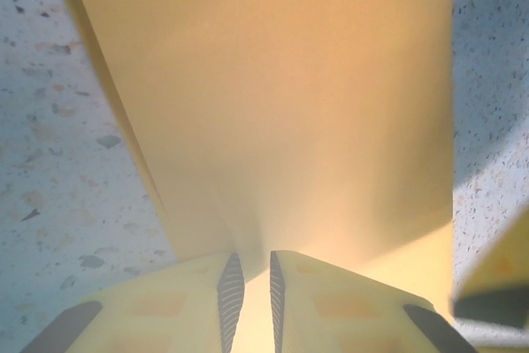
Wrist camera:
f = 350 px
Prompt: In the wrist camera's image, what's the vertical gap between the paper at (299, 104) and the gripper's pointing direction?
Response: 4.0 cm up

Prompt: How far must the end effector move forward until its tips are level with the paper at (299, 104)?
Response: Approximately 1.8 cm

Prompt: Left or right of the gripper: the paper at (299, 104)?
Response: Right

